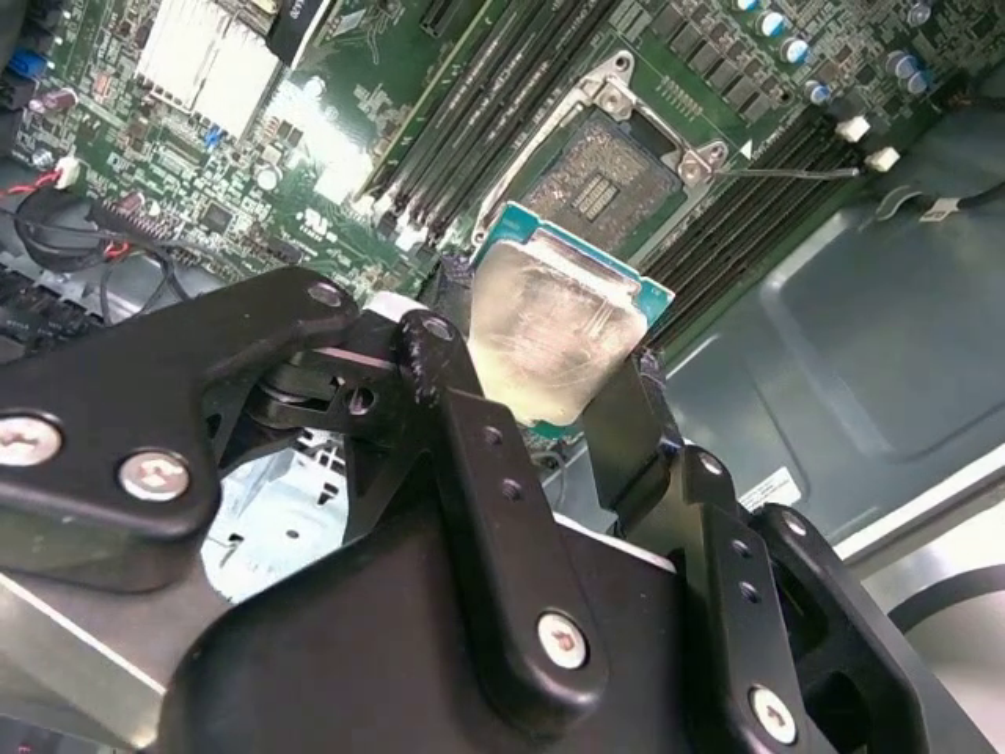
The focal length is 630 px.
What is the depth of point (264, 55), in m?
0.24
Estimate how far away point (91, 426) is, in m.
0.06
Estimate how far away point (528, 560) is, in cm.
7.0
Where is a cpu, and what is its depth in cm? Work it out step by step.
Position in the image: (553, 336)
Edge pixels: (472, 283), (614, 367)
Apparent size = sqrt((614 - 472)^2 + (367 - 283)^2) = 165 px
True size: about 4.0 cm
Distance = focal length * true size / apparent size = 630 * 4.0 / 165 = 15.3 cm
